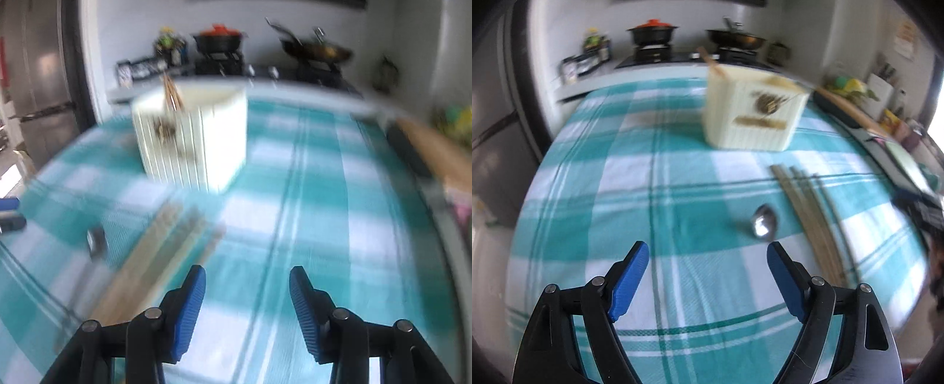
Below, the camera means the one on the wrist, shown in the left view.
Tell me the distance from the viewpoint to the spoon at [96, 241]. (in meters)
Approx. 0.248 m
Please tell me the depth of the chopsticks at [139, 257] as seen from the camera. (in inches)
Approx. 9.7 in
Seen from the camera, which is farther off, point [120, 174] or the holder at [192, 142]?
Point [120, 174]
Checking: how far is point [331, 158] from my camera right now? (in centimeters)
Approx. 42.2 cm
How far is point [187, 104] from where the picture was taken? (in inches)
Approx. 15.4 in
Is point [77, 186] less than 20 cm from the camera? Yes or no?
No
